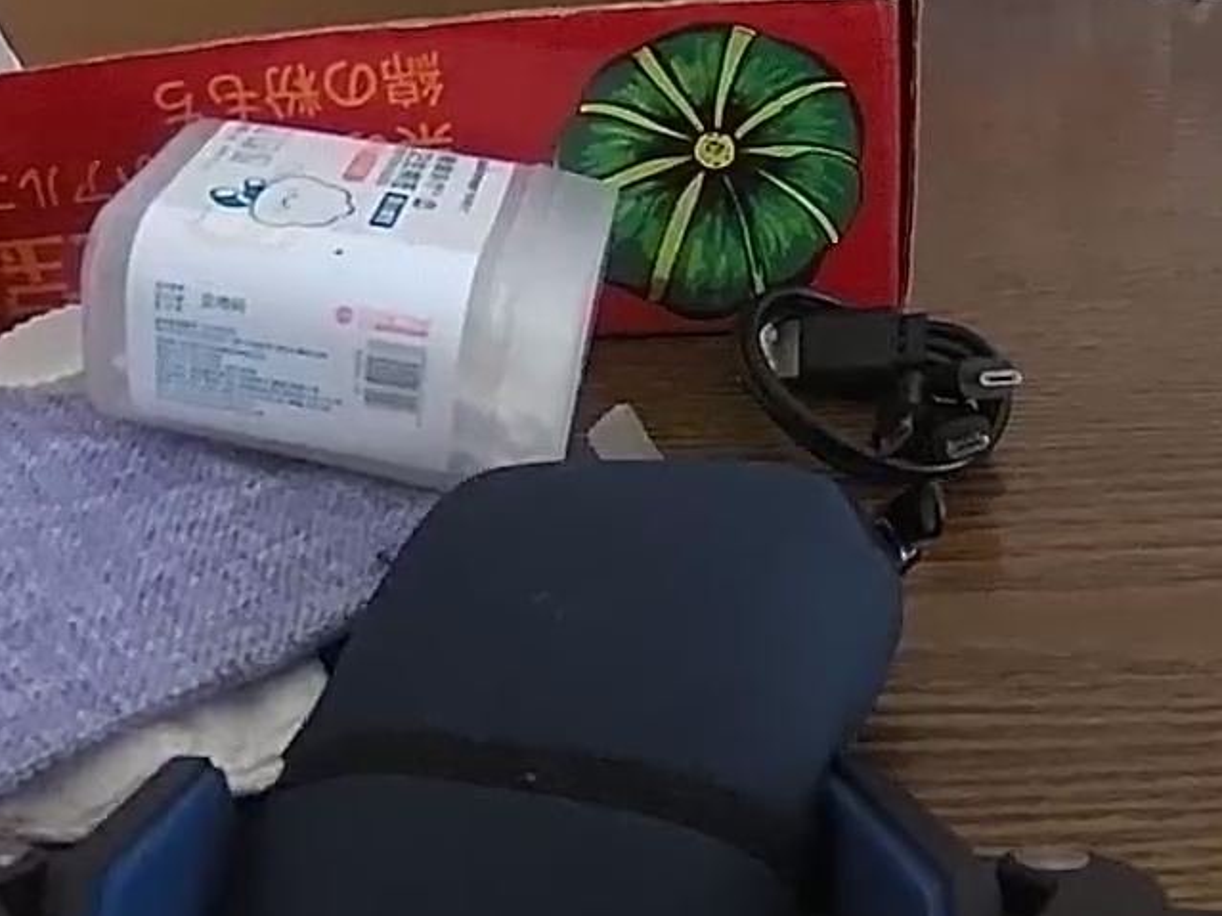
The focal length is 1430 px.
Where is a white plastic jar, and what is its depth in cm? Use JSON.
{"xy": [366, 305], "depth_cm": 21.7}
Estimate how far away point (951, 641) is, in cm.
20.2
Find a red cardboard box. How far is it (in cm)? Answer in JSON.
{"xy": [685, 20], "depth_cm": 24.7}
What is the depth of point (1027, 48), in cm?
42.6
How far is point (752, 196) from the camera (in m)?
0.27
